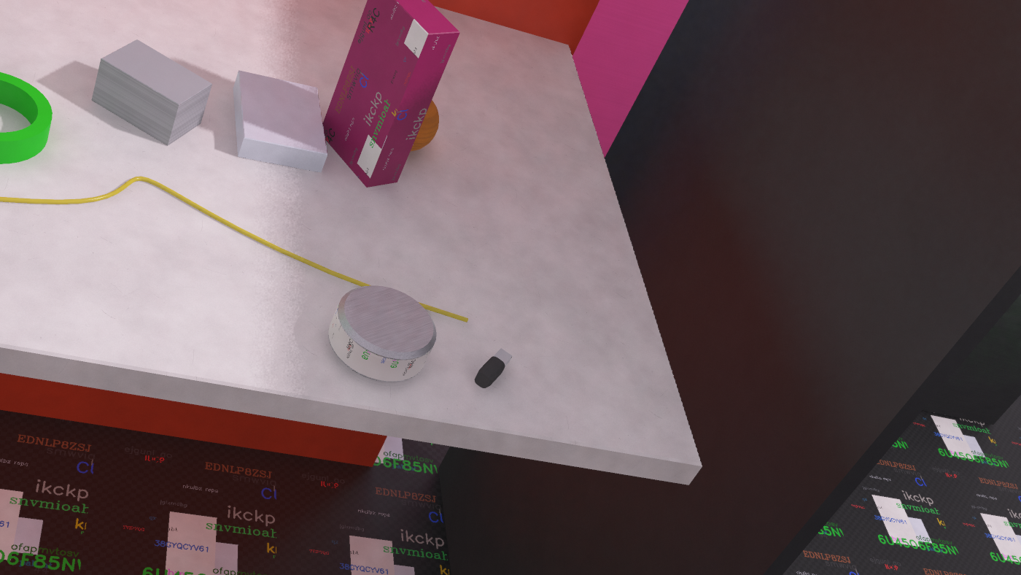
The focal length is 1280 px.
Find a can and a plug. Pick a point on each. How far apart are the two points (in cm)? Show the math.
Can: at (382, 333), depth ≈ 102.9 cm
Plug: at (492, 368), depth ≈ 107.8 cm
Gap across the image ≈ 9.3 cm
Depth gap = 107.8 − 102.9 = 4.9 cm
Distance = √(gap across the image² + depth gap²) = √(9.3² + 4.9²) = 10.5 cm
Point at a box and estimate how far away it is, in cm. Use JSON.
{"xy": [387, 86], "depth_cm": 117.8}
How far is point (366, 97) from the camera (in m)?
1.203
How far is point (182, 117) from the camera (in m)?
1.154
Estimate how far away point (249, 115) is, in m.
1.202
